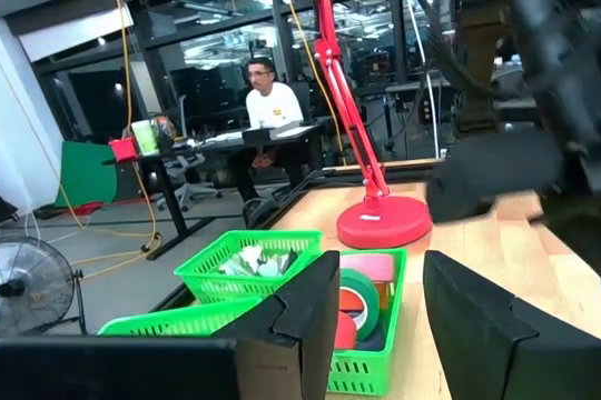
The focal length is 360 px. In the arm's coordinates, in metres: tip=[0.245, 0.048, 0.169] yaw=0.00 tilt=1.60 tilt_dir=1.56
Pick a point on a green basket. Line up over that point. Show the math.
Green basket: pixel (214, 287)
Where the gripper would land: below the picture
Offset right in the picture ≈ -0.189 m
Offset up in the picture ≈ 0.269 m
Picture right, in the arm's axes = (cos(yaw), sin(yaw)) = (cos(0.00), sin(0.00)) = (1.000, 0.000)
Picture up, in the arm's axes = (-sin(yaw), cos(yaw)) = (0.000, 1.000)
Move = offset right · picture right + offset up · picture up = -0.189 · (1.000, 0.000) + 0.269 · (0.000, 1.000) = (-0.189, 0.269) m
Target = tip + move = (0.245, 0.048) + (-0.189, 0.269) = (0.056, 0.317) m
Distance to move = √((-0.189)² + 0.269²) = 0.329 m
Lined up before the move (within 0.02 m)? 0.329 ≥ 0.02, so no
